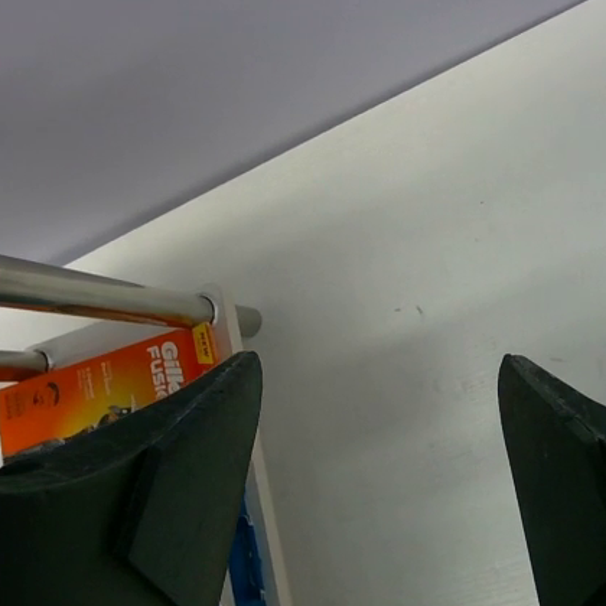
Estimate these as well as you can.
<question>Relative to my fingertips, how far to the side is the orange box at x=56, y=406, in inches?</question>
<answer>9.2 in left to line up with the orange box at x=56, y=406.</answer>
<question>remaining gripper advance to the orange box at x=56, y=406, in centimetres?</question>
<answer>Looks like 11.8 cm.</answer>
